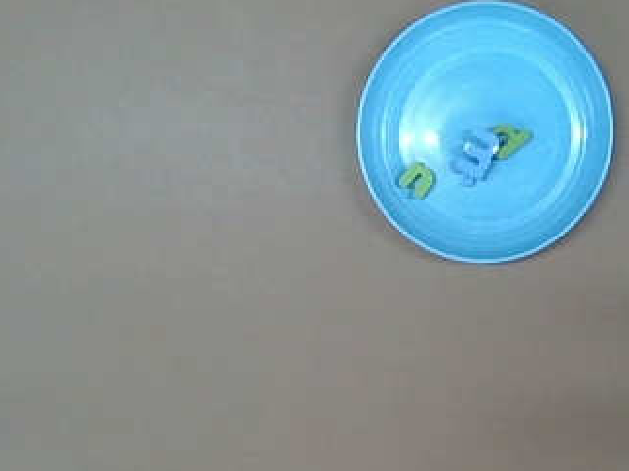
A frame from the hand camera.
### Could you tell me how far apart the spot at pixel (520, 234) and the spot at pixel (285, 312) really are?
Around 20.9 centimetres.

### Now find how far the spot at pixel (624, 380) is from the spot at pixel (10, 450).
Just about 54.8 centimetres.

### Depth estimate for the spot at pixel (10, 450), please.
70.9 centimetres from the camera.

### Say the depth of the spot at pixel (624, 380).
It's 59.7 centimetres away.

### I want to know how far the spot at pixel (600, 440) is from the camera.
I'd estimate 60.3 centimetres.

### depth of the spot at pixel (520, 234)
It's 59.9 centimetres away.

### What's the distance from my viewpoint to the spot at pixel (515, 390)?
It's roughly 61.6 centimetres from the lens.

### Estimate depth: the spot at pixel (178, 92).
I'd estimate 66.1 centimetres.

